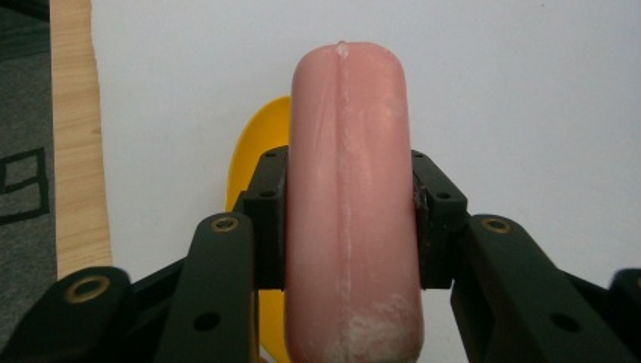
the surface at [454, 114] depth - 23 cm.
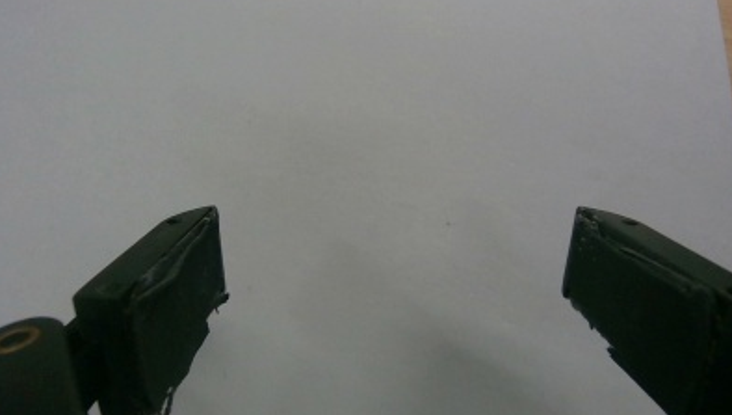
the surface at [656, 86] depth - 21 cm.
